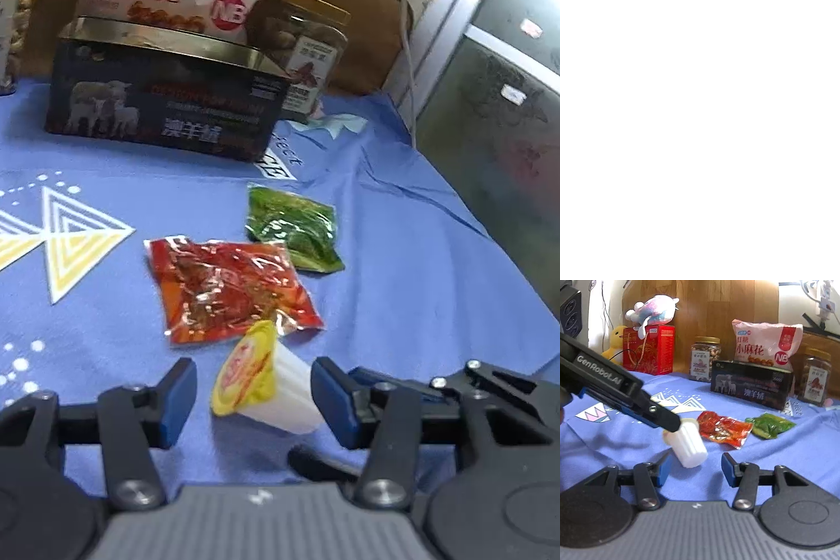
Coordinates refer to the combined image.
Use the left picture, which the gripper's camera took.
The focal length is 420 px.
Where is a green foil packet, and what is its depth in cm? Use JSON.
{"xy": [295, 227], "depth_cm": 29.8}
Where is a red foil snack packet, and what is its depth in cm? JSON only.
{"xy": [230, 289], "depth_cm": 22.5}
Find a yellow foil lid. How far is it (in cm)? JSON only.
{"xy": [264, 387], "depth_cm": 14.4}
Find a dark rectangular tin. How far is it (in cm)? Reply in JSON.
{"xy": [166, 101], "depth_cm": 31.6}
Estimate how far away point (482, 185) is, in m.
0.58
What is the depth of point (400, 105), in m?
0.68
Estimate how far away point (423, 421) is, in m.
0.09
